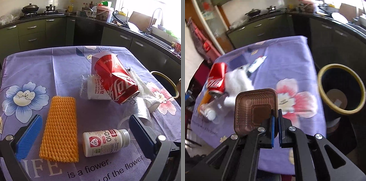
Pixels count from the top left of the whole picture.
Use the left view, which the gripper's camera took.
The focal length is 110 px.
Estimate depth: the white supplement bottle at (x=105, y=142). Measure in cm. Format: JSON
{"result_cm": 15.7}
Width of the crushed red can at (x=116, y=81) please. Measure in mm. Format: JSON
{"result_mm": 65}
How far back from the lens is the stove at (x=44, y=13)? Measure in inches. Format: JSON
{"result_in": 58.2}
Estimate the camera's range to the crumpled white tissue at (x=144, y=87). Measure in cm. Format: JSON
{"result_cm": 27.9}
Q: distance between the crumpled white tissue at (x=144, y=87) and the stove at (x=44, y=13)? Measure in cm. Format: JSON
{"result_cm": 202.2}
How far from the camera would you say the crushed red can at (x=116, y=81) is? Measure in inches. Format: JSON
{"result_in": 7.9}
